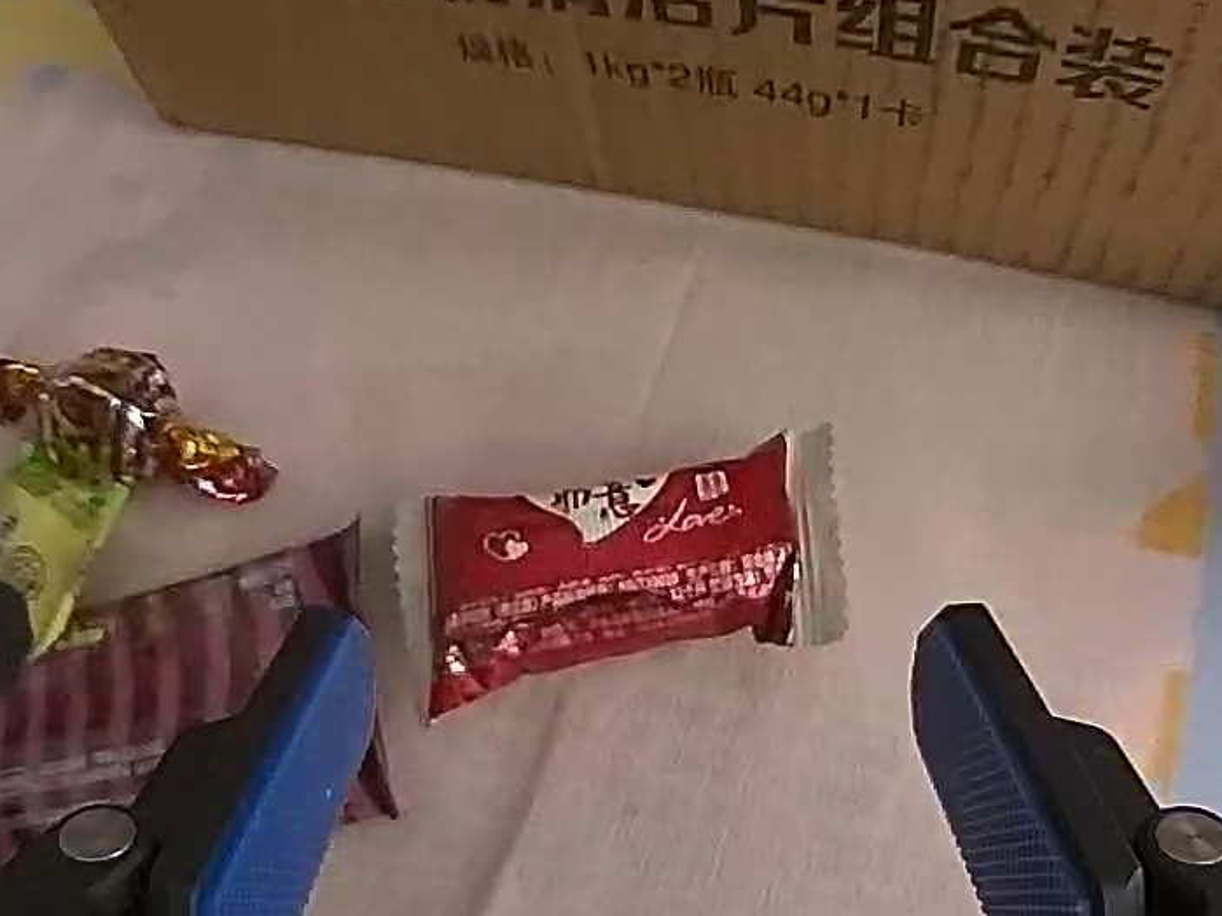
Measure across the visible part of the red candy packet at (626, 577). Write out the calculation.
Physical size ≈ 2.3 cm
Opposite edges: (609, 481), (640, 650)
Apparent size = √((640 - 609)² + (650 - 481)²) = 172 px
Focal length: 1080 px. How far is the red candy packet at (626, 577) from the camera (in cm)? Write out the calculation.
Distance = focal length · physical size / apparent size = 1080 · 2.3 / 172 = 14.4 cm
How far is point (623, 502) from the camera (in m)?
0.142
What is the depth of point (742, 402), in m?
0.168
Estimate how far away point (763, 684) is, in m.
0.145
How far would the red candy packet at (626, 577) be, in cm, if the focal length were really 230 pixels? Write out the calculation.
Distance = focal length · physical size / apparent size = 230 · 2.3 / 172 = 3.1 cm
